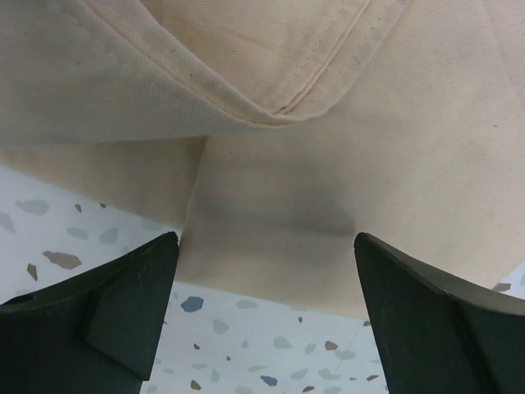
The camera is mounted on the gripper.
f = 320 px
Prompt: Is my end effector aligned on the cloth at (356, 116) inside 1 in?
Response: No

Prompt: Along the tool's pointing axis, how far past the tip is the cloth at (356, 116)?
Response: Something like 2.6 cm.

